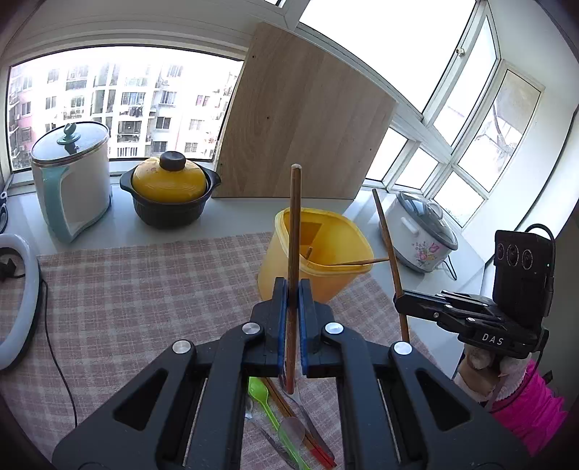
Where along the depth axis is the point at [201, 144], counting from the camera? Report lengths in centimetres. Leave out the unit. 53
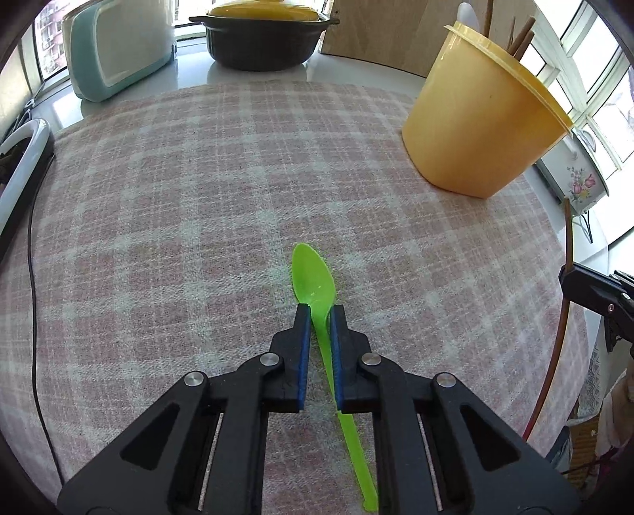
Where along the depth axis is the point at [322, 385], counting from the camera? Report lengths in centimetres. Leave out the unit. 12
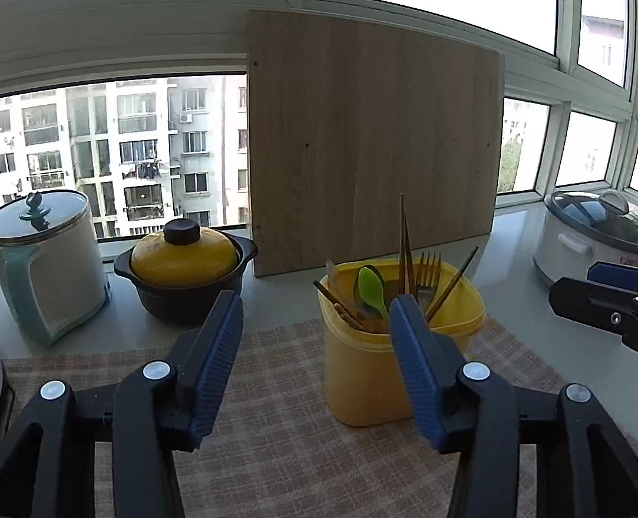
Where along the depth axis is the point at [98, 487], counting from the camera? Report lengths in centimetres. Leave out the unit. 24
